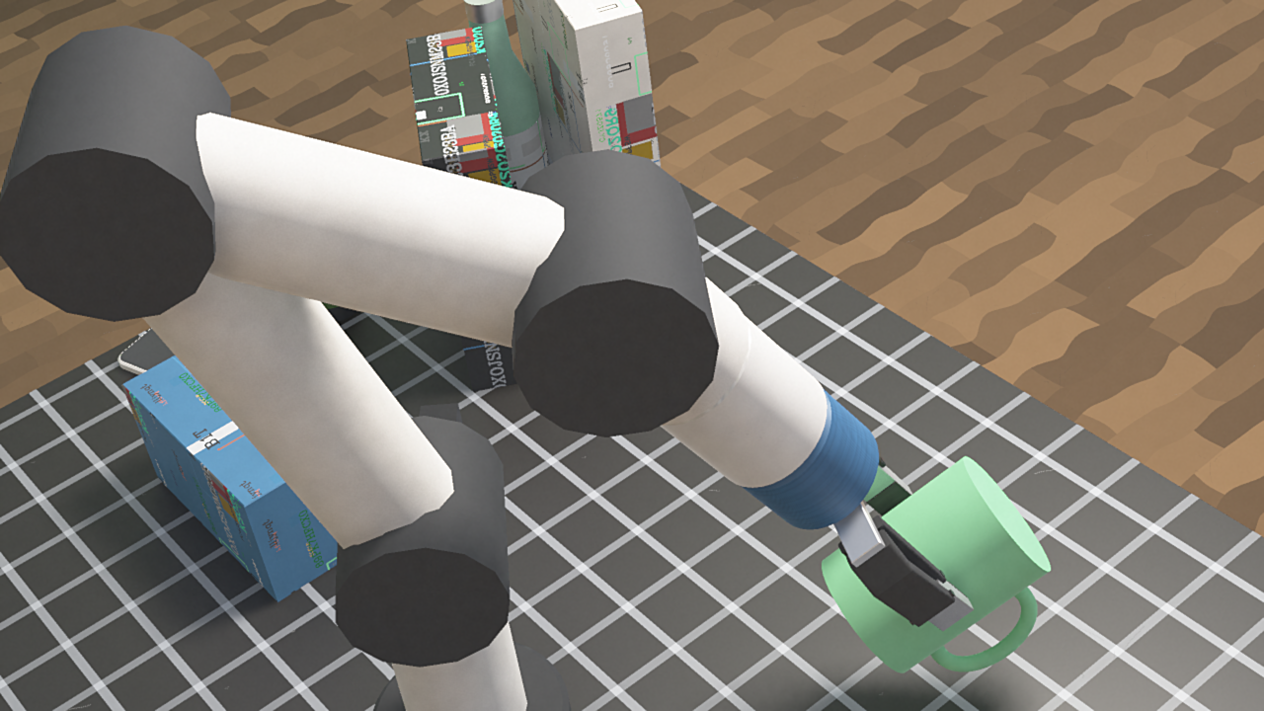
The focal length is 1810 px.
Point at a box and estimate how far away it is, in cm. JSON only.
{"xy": [227, 481], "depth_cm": 124.0}
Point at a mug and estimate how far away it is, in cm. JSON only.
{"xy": [969, 560], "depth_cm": 105.2}
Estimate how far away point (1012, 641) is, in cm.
111.3
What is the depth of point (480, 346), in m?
1.403
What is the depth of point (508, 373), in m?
1.425
